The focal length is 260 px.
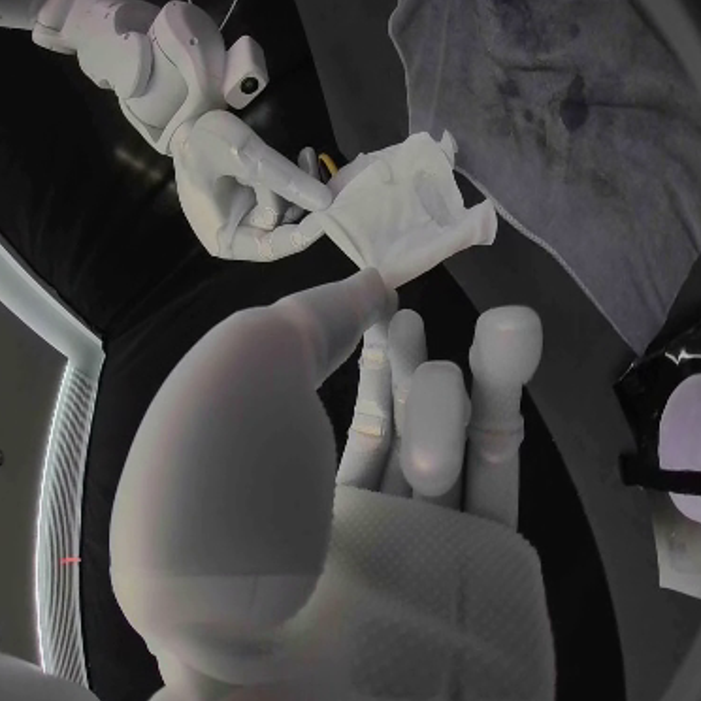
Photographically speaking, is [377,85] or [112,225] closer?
[377,85]

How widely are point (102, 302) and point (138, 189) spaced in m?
0.646

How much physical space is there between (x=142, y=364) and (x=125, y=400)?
0.157m

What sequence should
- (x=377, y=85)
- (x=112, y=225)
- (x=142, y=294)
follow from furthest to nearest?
(x=142, y=294) → (x=112, y=225) → (x=377, y=85)

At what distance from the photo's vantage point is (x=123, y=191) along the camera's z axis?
695 millimetres

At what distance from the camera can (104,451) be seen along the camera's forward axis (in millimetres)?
764

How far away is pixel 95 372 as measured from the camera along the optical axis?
3.298 feet

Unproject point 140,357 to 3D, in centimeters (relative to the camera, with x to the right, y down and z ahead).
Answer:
(-96.3, 1.4, 92.4)

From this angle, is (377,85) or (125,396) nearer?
(377,85)

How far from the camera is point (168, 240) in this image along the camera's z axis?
90.9cm

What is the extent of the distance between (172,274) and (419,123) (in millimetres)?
1188

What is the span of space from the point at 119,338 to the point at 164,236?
0.660 meters

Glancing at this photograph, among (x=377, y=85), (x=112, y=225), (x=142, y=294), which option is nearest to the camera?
(x=377, y=85)

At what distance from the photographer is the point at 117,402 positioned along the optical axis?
861mm

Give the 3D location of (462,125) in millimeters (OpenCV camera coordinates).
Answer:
(109, -169, 195)

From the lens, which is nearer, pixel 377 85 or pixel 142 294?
pixel 377 85

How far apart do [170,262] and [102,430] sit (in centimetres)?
74.3

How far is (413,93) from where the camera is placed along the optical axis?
0.233 meters

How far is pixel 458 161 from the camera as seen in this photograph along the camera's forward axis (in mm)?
221

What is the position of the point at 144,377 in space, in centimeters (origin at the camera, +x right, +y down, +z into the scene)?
(-86.8, 8.5, 85.2)

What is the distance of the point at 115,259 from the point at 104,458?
75.5cm

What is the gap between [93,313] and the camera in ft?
3.222

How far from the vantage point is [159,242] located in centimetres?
89.6
